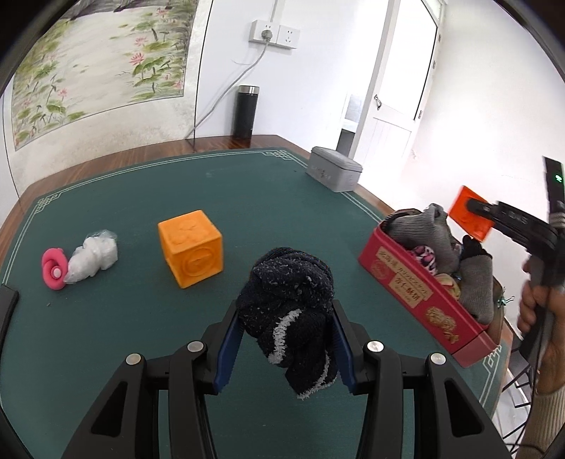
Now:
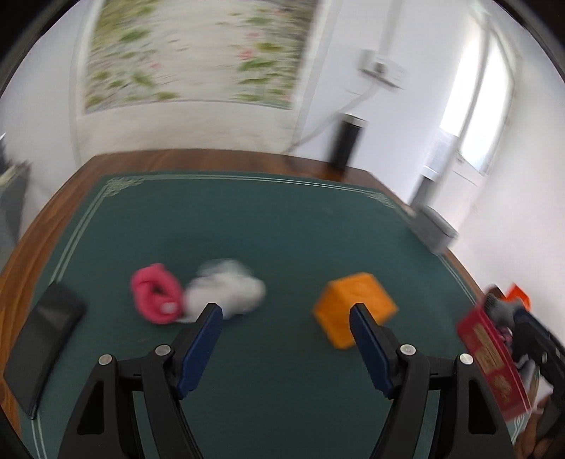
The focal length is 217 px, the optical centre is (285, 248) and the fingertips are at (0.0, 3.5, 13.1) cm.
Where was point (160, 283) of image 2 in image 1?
[54, 259]
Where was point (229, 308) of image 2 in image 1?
[92, 263]
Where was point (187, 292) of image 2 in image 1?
[70, 260]
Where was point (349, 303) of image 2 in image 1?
[168, 238]
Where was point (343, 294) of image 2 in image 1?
[163, 232]
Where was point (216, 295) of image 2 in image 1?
[83, 256]
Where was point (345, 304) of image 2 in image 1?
[165, 240]
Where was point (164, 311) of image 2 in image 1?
[54, 277]
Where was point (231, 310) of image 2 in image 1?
[94, 265]
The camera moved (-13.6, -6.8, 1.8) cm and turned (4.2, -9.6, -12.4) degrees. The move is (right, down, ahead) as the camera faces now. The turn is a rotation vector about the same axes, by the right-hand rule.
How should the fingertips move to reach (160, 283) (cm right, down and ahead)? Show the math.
In image 1: (54, 259)
Lens distortion: too large to triangulate
Depth ~ 18.1 cm
Right of the camera ~ -11.9 cm
Down from the camera ~ 3.4 cm
From the fingertips = (right, down, depth) - fingertips = (-11.9, 3.4, 18.1) - (0.0, 3.5, 13.1) = (-11.9, -0.1, 5.0) cm
Would the fingertips close on that exact spot? no
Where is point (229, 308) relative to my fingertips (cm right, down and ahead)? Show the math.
In image 1: (92, 263)
Lens distortion: too large to triangulate
Depth ~ 18.6 cm
Right of the camera ~ -5.1 cm
Down from the camera ~ 5.4 cm
From the fingertips = (right, down, depth) - fingertips = (-5.1, 5.4, 18.6) - (0.0, 3.5, 13.1) = (-5.1, 1.9, 5.5) cm
Would the fingertips close on that exact spot? no
